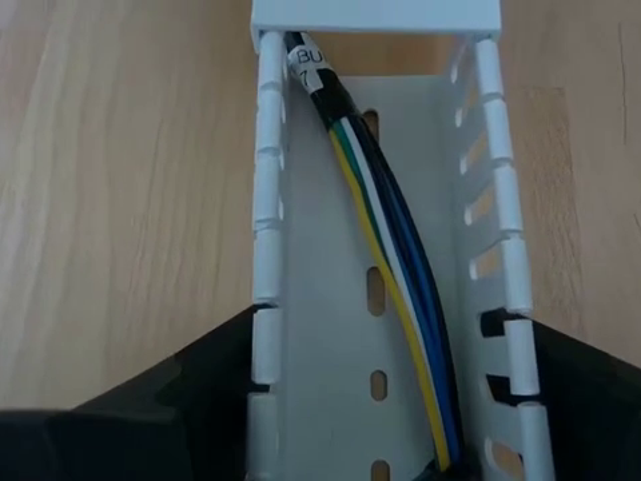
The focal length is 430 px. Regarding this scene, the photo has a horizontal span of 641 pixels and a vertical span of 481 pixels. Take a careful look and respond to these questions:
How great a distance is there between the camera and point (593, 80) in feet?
0.453

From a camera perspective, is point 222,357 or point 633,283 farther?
point 633,283

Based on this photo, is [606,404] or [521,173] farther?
[521,173]

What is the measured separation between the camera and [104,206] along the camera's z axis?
0.430ft

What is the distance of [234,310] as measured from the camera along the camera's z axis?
0.399 feet

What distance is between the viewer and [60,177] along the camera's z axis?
13.4 centimetres

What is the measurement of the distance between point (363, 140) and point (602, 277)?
0.262 ft

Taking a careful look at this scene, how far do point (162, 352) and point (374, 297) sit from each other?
60 mm

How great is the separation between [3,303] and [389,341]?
10.8 centimetres

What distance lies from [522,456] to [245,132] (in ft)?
0.369

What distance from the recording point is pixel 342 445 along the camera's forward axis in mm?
108

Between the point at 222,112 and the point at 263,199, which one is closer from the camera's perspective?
the point at 263,199

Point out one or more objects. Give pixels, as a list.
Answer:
- cables [379,227]

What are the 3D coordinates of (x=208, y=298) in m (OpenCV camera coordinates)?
(-0.031, 0.016, 0.123)

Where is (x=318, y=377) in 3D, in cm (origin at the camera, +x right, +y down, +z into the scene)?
(0.0, 3.5, 11.1)

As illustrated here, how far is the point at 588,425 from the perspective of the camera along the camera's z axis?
65 millimetres

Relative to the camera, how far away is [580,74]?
139 mm

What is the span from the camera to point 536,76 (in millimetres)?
139
